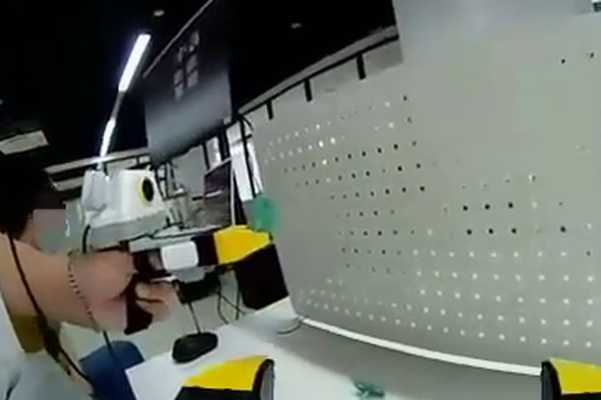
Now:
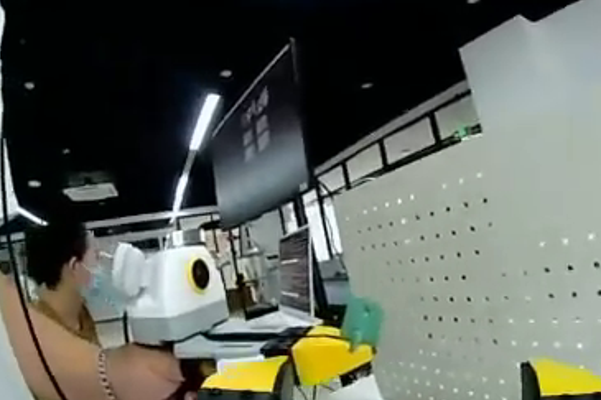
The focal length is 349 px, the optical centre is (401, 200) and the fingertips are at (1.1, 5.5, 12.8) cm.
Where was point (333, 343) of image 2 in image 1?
[245, 232]
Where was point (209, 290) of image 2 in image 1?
[154, 202]
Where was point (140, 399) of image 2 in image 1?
[101, 293]
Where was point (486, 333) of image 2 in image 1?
[398, 261]
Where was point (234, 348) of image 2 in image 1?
[172, 239]
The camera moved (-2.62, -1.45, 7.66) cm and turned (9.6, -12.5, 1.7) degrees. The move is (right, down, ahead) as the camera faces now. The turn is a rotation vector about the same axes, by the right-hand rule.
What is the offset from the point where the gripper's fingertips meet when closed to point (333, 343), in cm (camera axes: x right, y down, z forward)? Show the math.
Match in image 1: (245, 232)
Lens distortion: too large to triangulate
Estimated depth ≈ 19.7 cm
Right of the camera ≈ -4.1 cm
Down from the camera ≈ 8.7 cm
Offset = (right, down, depth) - fingertips = (-4.1, 8.7, 19.7) - (1.1, 5.5, 12.8) = (-5.2, 3.2, 6.9) cm
If I closed now, would that point be between the fingertips? no
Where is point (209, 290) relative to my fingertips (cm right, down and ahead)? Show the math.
Match in image 1: (154, 202)
Lens distortion: too large to triangulate
Estimated depth ≈ 22.6 cm
Right of the camera ≈ -14.3 cm
Down from the camera ≈ 6.7 cm
Offset = (right, down, depth) - fingertips = (-14.3, 6.7, 22.6) - (1.1, 5.5, 12.8) = (-15.4, 1.2, 9.8) cm
If I closed now, would that point be between the fingertips? no
